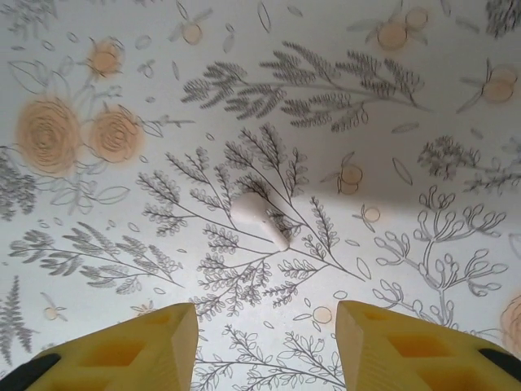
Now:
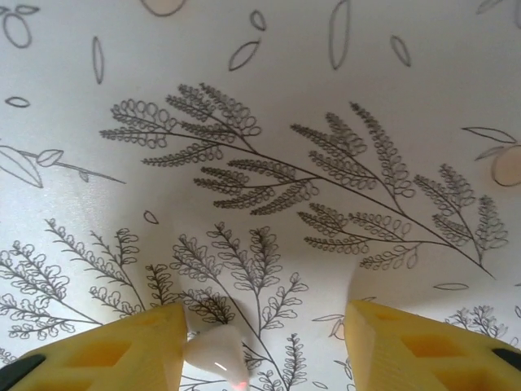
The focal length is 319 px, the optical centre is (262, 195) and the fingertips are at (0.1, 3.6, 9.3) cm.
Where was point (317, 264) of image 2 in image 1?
[305, 137]
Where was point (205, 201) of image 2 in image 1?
[232, 118]
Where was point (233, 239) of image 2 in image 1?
[252, 136]
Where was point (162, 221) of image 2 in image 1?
[215, 138]
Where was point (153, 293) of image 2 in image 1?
[221, 185]
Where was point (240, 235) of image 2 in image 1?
[255, 132]
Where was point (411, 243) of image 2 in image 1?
[356, 105]
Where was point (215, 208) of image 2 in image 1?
[238, 120]
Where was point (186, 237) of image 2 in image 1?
[228, 142]
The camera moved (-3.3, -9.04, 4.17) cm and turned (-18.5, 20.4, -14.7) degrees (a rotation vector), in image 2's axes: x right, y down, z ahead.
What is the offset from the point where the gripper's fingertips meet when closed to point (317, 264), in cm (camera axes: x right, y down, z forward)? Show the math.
Same point in image 1: (305, 137)
Lens distortion: small
With the camera's turn undone = (305, 137) rotated by (18.5, -20.4, 14.7) degrees = (218, 18)
Parallax in y = 18 - 264 = -246 px
Pixels from centre = 18 - 195 = -177 px
Depth = (focal length * move down - pixels from centre * move ahead) / parallax = (319 * (-9.04) - (-177) * 4.17) / (-246) = (-2883.76 - (-738.09)) / (-246) = -2145.67 / (-246) = 8.7 cm
Right of the camera = (x - centre x) * depth / focal length = (317 - 262) * 8.7 / 319 = 1.5 cm
Down from the camera = (y - centre y) * depth / focal length = (264 - 195) * 8.7 / 319 = 1.9 cm
Offset = (right, down, depth) - fingertips = (1.5, 1.9, 8.7) - (0.1, 3.6, 9.3) = (1.4, -1.7, -0.6) cm
Is that point where the fingertips would close? maybe
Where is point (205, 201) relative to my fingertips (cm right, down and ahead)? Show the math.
Same point in image 1: (232, 118)
Lens distortion: small
With the camera's turn undone = (232, 118) rotated by (18.5, -20.4, 14.7) degrees = (136, -44)
Parallax in y = -44 - 201 = -245 px
Pixels from centre = -44 - 195 = -239 px
Depth = (focal length * move down - pixels from centre * move ahead) / parallax = (319 * (-9.04) - (-239) * 4.17) / (-245) = (-2883.76 - (-996.63)) / (-245) = -1887.13 / (-245) = 7.7 cm
Right of the camera = (x - centre x) * depth / focal length = (205 - 262) * 7.7 / 319 = -1.4 cm
Down from the camera = (y - centre y) * depth / focal length = (201 - 195) * 7.7 / 319 = 0.1 cm
Offset = (right, down, depth) - fingertips = (-1.4, 0.1, 7.7) - (0.1, 3.6, 9.3) = (-1.5, -3.5, -1.6) cm
Is that point where the fingertips would close? no
